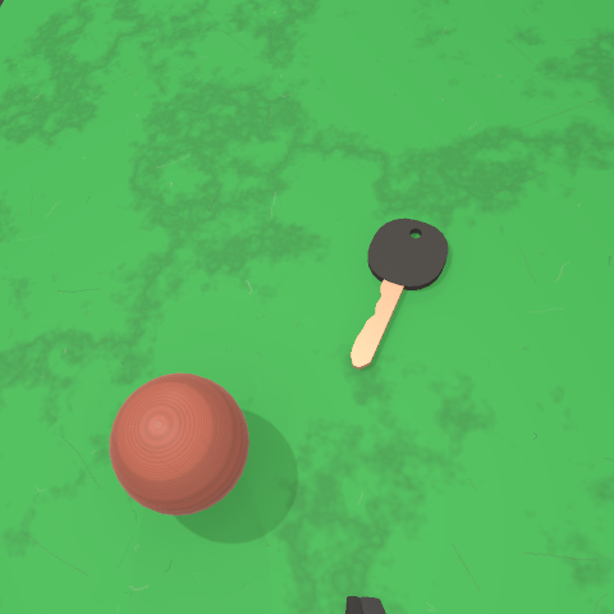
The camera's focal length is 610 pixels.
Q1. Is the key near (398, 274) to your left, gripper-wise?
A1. No

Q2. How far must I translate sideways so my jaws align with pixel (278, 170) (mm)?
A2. 34 mm right

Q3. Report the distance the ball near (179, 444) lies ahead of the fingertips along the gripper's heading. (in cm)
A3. About 5.2 cm

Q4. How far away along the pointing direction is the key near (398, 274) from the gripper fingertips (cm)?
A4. About 11.0 cm

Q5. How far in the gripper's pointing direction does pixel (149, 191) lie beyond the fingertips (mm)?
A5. About 159 mm

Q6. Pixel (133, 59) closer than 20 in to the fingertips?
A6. Yes

